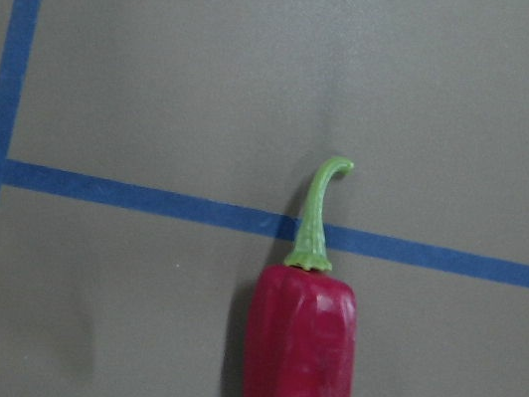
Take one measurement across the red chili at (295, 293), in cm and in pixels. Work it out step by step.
Actual size ≈ 3.5 cm
Opposite edges: (254, 291), (354, 296)
Size in pixels = √((354 − 254)² + (296 − 291)²) = 100 px
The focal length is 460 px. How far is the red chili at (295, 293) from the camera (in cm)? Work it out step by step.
Depth = focal length × actual size ÷ size in pixels = 460 × 3.5 ÷ 100 = 16.1 cm
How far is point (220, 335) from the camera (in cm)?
18.6
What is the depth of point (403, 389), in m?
0.195
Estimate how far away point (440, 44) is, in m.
0.204
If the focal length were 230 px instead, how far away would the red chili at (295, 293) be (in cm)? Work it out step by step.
Depth = focal length × actual size ÷ size in pixels = 230 × 3.5 ÷ 100 = 8.1 cm
